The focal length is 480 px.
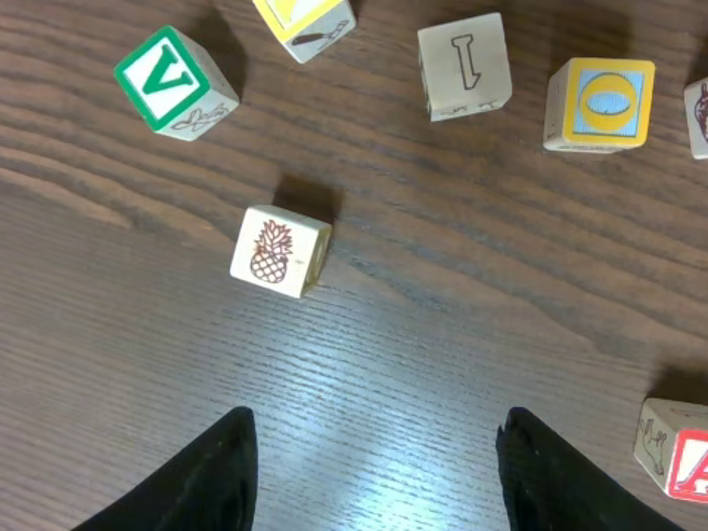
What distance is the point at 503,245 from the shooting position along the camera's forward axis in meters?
0.21

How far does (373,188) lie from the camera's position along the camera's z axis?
8.33 inches

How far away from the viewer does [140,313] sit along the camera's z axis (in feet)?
0.77

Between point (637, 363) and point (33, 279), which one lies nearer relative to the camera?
point (637, 363)

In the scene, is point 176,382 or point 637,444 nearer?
point 637,444

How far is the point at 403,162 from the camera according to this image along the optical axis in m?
0.21

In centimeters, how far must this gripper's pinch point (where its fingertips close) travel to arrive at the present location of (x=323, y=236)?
11.6

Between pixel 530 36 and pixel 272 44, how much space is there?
109 mm

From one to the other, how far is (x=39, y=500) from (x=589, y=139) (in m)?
0.32

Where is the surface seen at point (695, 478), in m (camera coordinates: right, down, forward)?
(0.134, 0.084, 0.180)

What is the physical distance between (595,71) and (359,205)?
0.344 feet

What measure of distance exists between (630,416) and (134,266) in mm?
240

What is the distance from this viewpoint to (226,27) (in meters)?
0.21

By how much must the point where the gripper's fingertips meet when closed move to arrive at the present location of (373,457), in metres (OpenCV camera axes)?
(0.007, 0.059, 0.135)

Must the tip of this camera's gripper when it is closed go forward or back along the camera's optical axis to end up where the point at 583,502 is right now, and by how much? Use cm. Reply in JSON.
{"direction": "back", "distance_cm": 3.6}

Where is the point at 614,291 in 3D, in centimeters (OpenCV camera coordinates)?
(11.3, 1.1, 20.3)

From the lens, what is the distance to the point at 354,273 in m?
0.22

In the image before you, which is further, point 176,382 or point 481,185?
point 176,382

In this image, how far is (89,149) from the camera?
227 millimetres

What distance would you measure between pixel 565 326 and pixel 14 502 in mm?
298

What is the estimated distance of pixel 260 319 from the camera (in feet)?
0.75

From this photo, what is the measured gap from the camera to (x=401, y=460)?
22.8 centimetres

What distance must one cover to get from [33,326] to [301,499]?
0.16 meters

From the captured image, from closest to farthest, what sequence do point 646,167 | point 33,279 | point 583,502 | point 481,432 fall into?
1. point 583,502
2. point 646,167
3. point 481,432
4. point 33,279

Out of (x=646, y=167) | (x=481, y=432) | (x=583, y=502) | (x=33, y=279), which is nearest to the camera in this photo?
(x=583, y=502)

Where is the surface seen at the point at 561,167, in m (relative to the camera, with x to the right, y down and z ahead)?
(0.088, -0.042, 0.199)

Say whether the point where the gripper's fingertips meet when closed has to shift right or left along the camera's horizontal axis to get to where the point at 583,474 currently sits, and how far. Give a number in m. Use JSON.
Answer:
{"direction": "right", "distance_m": 0.029}
